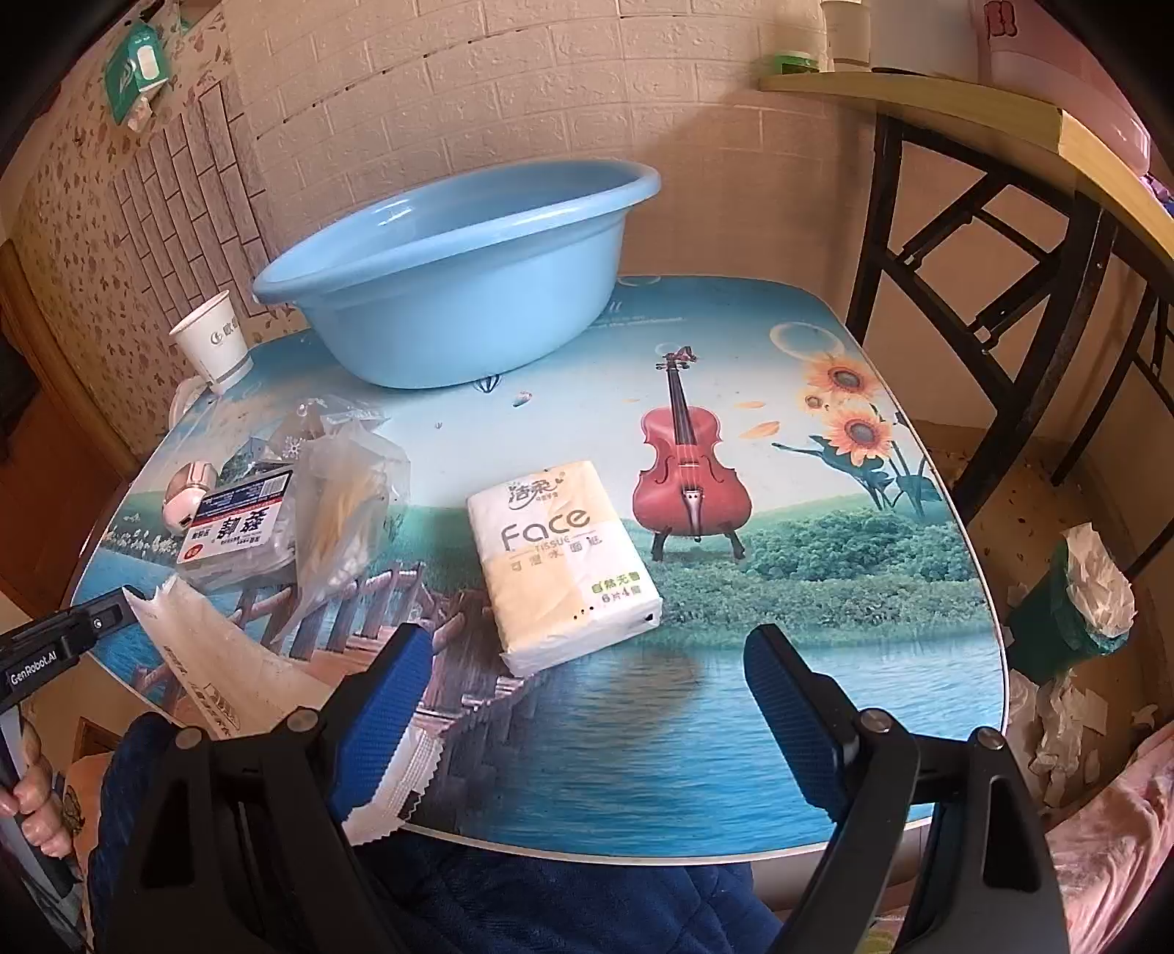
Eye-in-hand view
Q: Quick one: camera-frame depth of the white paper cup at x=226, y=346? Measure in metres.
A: 0.295 m.
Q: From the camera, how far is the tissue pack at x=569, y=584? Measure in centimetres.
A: 12.7 cm.
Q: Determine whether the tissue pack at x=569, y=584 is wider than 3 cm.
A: Yes.
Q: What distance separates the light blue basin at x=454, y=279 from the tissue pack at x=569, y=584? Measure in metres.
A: 0.136 m.
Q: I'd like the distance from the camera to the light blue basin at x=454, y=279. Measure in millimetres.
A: 168 mm.
